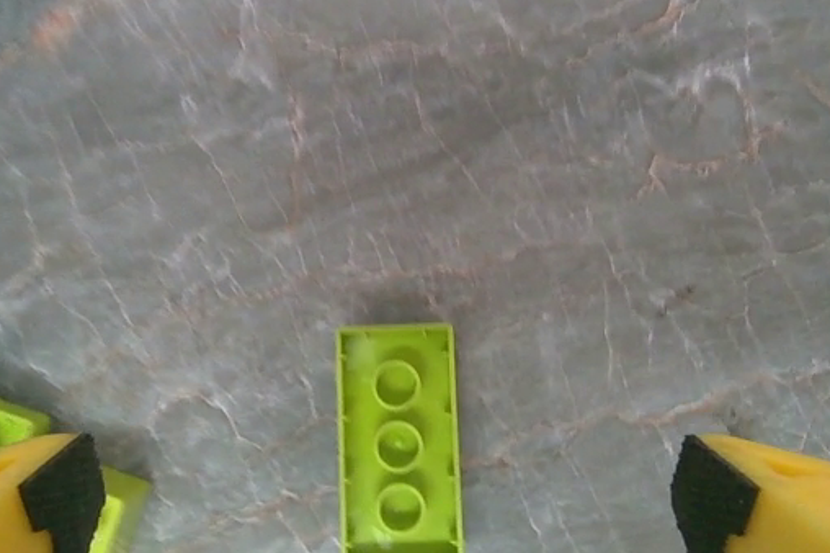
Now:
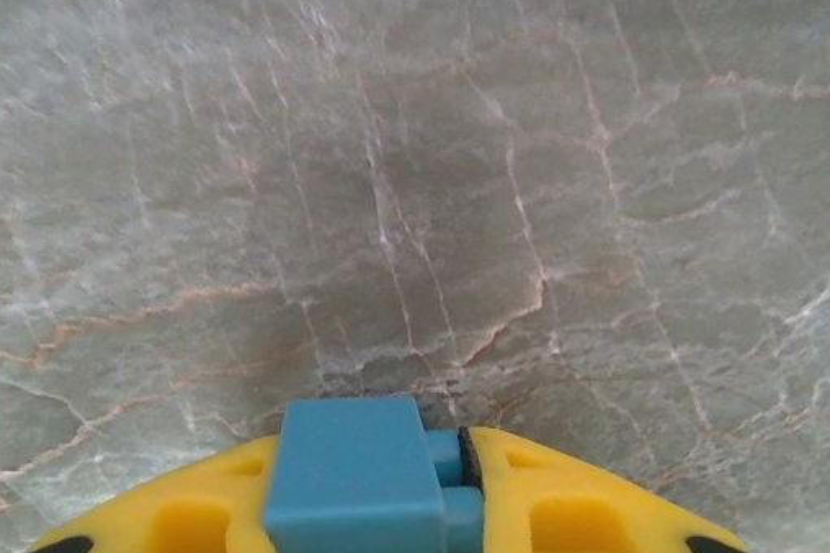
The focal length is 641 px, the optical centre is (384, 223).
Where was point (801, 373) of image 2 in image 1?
[176, 289]
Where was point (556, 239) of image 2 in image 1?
[46, 231]
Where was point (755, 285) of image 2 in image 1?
[147, 244]
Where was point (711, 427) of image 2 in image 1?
[131, 323]
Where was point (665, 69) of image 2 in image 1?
[95, 143]
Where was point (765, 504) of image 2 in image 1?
[164, 364]
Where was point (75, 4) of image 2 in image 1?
out of view
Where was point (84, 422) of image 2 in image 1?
out of view
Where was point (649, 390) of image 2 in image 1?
[97, 305]
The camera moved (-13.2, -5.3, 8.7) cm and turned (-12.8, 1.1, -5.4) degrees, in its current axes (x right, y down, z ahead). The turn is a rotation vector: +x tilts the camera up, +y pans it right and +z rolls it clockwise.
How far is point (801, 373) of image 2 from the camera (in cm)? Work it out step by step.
Same point in image 1: (176, 289)
Lens distortion: small
With the camera's turn undone = (176, 289) rotated by (12.8, -1.1, 5.4) degrees = (163, 125)
Disparity in x = 163 − 801 = -638 px
Pixels from centre = 163 − 384 = -221 px
Depth = (focal length × move right − pixels from centre × move ahead) ÷ disparity = (641 × (-13.2) − (-221) × 8.7) ÷ (-638) = (-8461.2 − (-1922.7)) ÷ (-638) = -6538.5 ÷ (-638) = 10.2 cm
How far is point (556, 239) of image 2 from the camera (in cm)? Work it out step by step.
Same point in image 1: (46, 231)
Lens distortion: small
With the camera's turn undone = (46, 231) rotated by (12.8, -1.1, 5.4) degrees = (28, 51)
Disparity in x = 28 − 556 = -528 px
Pixels from centre = 28 − 384 = -356 px
Depth = (focal length × move right − pixels from centre × move ahead) ÷ disparity = (641 × (-13.2) − (-356) × 8.7) ÷ (-528) = (-8461.2 − (-3097.2)) ÷ (-528) = -5364 ÷ (-528) = 10.2 cm
